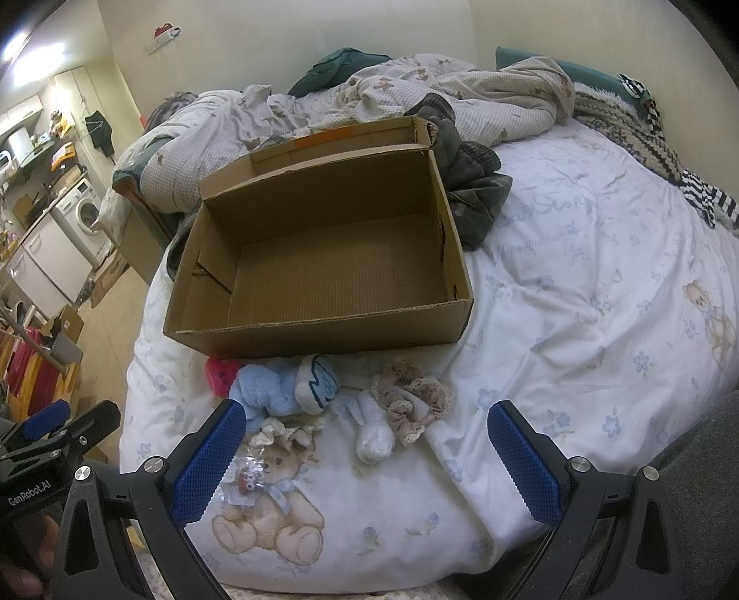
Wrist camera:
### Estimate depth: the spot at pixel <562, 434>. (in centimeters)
Around 19.2 cm

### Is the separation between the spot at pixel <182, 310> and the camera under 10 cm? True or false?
False

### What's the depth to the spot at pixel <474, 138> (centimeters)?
Around 49.5 cm

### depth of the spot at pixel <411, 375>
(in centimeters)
Around 25.0 cm

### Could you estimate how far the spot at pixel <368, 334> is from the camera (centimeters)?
Around 24.0 cm

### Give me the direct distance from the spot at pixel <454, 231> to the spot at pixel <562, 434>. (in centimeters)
Around 19.8 cm

